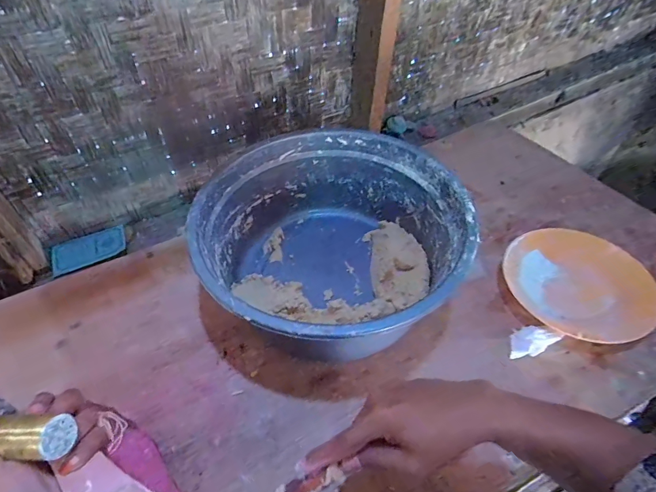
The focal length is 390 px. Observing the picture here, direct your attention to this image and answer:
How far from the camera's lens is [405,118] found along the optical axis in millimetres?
1145

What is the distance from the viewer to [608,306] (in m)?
0.657

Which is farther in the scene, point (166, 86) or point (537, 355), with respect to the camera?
point (166, 86)

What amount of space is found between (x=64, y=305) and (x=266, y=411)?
0.428 m

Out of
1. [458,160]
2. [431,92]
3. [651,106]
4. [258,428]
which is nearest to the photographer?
[258,428]

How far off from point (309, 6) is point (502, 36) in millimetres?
591

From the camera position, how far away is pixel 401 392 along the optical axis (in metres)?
0.334

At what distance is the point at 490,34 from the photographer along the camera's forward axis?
1068mm

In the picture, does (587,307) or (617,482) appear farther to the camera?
(587,307)

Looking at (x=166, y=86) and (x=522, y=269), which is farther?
(x=166, y=86)

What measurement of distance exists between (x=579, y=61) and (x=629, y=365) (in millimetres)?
1044

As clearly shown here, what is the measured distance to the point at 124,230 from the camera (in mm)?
882

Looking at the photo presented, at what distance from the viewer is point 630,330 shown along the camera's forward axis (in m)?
0.631

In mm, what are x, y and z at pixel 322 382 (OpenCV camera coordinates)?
(-11, 206, 574)

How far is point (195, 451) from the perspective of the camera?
503 mm

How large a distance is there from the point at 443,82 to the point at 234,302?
0.946m

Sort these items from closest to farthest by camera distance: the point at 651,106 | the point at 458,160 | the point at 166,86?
the point at 166,86 < the point at 458,160 < the point at 651,106

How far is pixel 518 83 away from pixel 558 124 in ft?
0.665

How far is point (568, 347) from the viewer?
1.965 ft

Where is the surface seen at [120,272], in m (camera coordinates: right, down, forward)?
(-0.405, 0.052, 0.723)

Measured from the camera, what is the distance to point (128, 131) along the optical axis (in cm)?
78.2

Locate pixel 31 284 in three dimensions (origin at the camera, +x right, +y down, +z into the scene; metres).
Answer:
(-0.627, 0.081, 0.770)

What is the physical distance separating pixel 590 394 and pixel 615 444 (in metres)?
0.244
